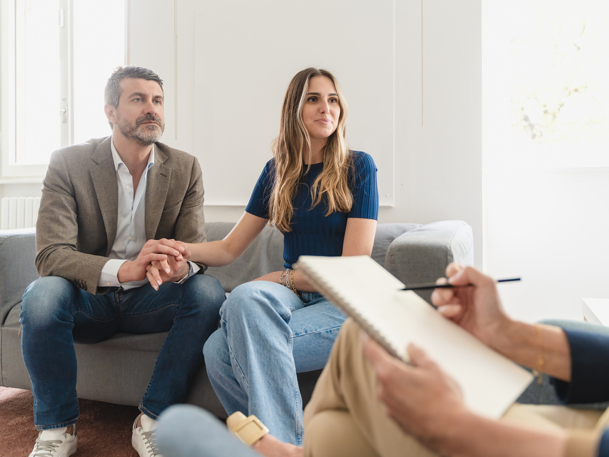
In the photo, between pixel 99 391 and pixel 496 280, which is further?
pixel 99 391

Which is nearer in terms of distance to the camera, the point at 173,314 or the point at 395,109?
the point at 173,314

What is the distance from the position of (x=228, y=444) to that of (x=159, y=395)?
1.18 metres

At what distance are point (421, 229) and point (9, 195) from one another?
344 cm

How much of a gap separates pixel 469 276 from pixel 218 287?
109cm

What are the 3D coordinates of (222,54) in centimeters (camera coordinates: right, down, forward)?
(-47, -100, 270)

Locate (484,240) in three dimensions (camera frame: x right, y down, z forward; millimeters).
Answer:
(866, 59, 2217)

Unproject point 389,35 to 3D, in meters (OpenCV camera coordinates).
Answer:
(0.42, -0.95, 2.29)

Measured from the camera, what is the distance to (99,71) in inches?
136

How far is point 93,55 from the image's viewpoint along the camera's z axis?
347 centimetres

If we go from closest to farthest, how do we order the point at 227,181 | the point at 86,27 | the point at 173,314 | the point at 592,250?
the point at 173,314, the point at 592,250, the point at 227,181, the point at 86,27

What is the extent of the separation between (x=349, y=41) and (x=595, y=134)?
1256 mm

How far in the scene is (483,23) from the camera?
83.9 inches

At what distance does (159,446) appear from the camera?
439mm

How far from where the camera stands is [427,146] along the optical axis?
2.23 metres

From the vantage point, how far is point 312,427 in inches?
27.1

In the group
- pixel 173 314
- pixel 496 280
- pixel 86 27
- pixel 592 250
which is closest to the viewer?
pixel 496 280

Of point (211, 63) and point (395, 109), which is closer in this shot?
point (395, 109)

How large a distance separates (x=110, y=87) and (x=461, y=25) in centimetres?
158

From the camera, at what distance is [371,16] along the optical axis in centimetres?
232

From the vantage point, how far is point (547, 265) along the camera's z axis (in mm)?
2156

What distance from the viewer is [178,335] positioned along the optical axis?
1.53 metres

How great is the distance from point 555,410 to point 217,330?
1008 mm
